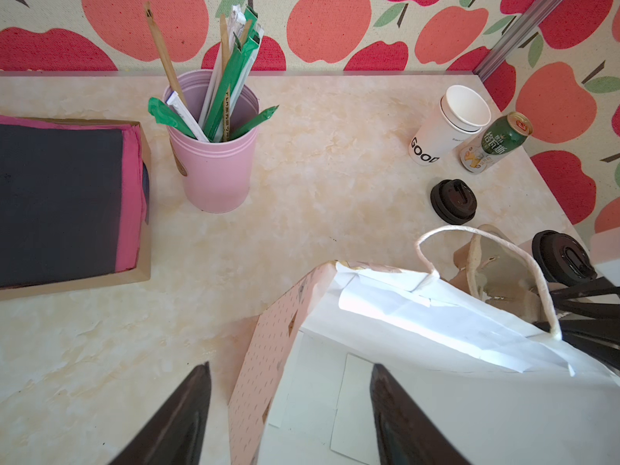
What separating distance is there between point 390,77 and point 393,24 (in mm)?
100

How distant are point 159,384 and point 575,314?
47.0 centimetres

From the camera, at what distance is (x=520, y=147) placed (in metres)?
0.701

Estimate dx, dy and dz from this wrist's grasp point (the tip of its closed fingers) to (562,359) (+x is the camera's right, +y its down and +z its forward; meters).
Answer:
(0.174, 0.029, 0.092)

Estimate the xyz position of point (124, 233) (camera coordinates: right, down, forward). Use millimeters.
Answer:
(-235, 2, 313)

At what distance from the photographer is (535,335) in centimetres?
17.7

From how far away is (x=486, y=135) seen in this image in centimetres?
54.8

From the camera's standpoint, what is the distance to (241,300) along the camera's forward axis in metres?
0.370

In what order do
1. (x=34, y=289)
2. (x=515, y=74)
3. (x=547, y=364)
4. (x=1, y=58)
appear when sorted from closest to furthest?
1. (x=547, y=364)
2. (x=34, y=289)
3. (x=1, y=58)
4. (x=515, y=74)

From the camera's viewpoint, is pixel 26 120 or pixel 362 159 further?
pixel 362 159

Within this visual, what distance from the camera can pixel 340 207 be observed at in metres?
0.477

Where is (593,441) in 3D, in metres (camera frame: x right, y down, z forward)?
(0.189, 0.131, 0.194)

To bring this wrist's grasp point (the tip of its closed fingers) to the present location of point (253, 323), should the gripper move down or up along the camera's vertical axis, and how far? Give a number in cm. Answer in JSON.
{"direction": "down", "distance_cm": 7.0}

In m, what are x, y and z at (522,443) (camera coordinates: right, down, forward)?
(0.168, 0.157, 0.224)

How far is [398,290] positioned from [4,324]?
43.2cm

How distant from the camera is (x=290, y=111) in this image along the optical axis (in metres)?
0.523

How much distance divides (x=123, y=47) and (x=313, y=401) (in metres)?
0.623

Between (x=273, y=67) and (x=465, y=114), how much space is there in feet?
1.299

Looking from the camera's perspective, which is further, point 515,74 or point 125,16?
point 515,74

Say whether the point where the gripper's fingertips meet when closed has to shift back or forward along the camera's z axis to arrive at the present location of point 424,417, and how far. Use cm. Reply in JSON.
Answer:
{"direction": "back", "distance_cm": 2.3}

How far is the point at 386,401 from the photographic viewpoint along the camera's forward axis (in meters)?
0.081

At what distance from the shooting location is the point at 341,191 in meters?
0.489

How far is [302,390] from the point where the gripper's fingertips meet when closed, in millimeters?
301

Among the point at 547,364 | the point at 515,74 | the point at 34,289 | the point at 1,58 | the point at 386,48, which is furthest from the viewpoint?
the point at 515,74

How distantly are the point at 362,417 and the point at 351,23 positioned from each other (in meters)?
0.674

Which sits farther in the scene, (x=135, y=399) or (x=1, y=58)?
(x=1, y=58)

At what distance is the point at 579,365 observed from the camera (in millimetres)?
188
